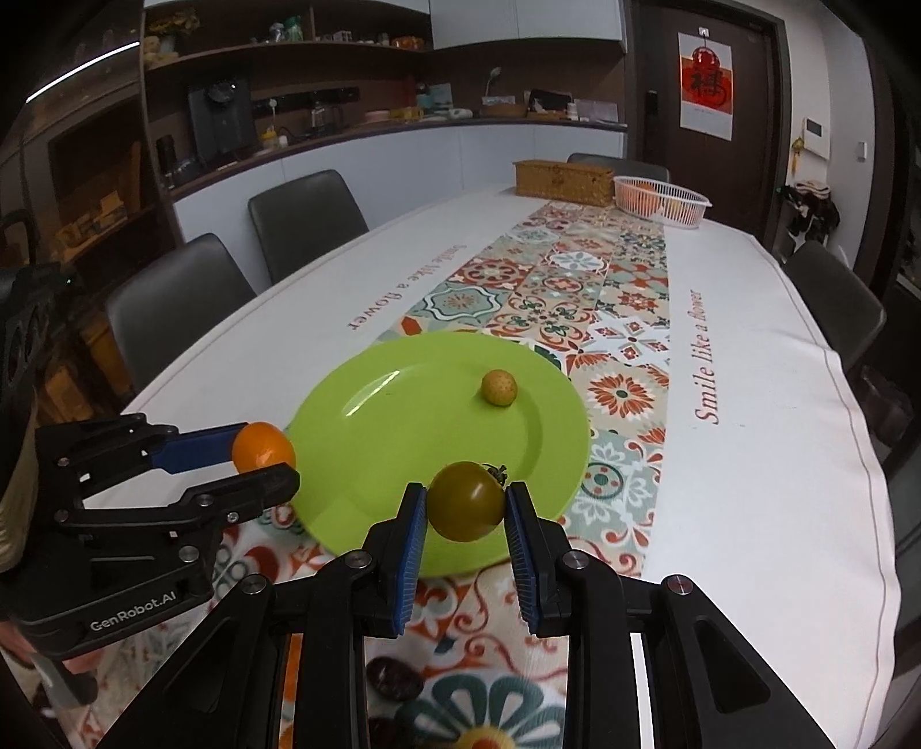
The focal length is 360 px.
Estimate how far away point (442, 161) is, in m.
1.491
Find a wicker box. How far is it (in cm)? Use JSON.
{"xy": [554, 180], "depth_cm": 76.4}
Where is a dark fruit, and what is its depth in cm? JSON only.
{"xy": [465, 503], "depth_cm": 10.6}
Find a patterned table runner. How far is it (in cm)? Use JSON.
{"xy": [574, 284], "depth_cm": 42.7}
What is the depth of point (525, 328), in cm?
35.4
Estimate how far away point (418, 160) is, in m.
1.349
